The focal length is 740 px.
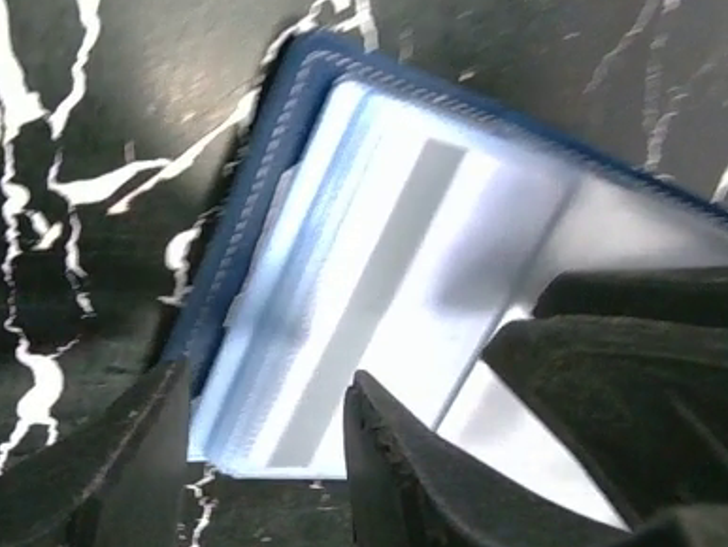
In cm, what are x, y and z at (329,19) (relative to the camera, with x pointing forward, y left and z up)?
(14.5, 0.7, 4.9)

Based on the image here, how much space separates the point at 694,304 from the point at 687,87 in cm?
6.6

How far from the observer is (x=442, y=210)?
16.5 cm

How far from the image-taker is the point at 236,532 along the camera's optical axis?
0.683 feet

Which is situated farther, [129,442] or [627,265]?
[627,265]

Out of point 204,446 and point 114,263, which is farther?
point 204,446

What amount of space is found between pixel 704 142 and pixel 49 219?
0.584ft

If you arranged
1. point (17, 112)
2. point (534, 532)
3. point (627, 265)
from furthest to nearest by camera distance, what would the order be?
1. point (627, 265)
2. point (17, 112)
3. point (534, 532)

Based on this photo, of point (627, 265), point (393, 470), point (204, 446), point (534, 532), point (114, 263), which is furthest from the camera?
point (627, 265)

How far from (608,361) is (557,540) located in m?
0.11

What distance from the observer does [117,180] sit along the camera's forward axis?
13.9 cm

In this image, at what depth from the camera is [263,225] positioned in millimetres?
152

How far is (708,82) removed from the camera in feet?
0.68

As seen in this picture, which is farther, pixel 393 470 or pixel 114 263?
pixel 114 263

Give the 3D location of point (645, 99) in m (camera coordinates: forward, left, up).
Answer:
(0.200, -0.072, 0.045)

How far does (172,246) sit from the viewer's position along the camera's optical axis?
0.498 ft

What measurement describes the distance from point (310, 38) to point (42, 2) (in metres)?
0.05

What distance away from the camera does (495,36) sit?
0.545 feet

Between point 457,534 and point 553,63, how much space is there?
13.7 centimetres

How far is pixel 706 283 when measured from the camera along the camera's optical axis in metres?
0.17

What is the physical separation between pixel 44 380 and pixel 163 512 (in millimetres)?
57

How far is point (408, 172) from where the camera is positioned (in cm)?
15.5

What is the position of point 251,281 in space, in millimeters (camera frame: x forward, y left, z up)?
(156, 24, -2)
